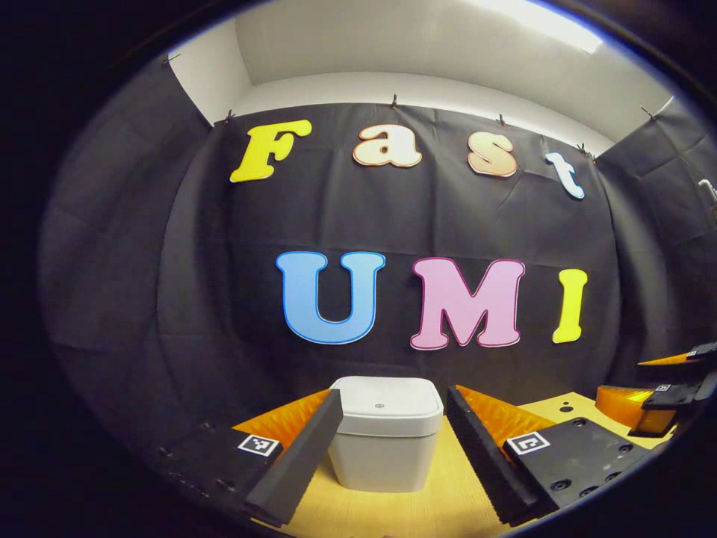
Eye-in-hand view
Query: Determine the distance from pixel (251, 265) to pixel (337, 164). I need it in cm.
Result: Close to 47.4 cm.
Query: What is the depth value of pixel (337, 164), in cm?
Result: Looks like 73.2 cm.
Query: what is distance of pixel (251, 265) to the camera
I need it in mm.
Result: It's roughly 749 mm from the lens.
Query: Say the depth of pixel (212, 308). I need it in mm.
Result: Roughly 735 mm from the viewpoint.
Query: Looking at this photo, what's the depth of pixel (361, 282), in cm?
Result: It's roughly 69.3 cm from the lens.
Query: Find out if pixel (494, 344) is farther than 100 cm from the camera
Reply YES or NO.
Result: NO.
